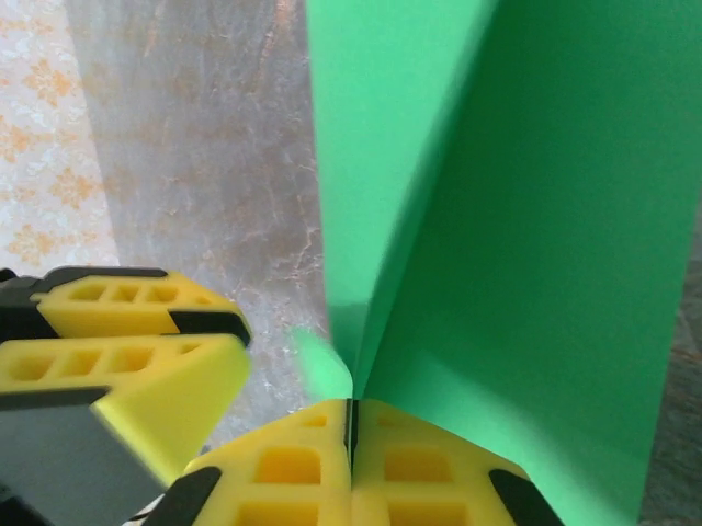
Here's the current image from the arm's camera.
How far off is the spot at pixel <303, 386> from whoever took this picture? I need it in m. Number only.
0.177

How far off is the spot at pixel <206, 201> from whoever took this picture? I need it in m. Number only.
0.230

How far off is the spot at pixel <409, 290> from whoever took this picture? I need it in m. Number only.
0.113

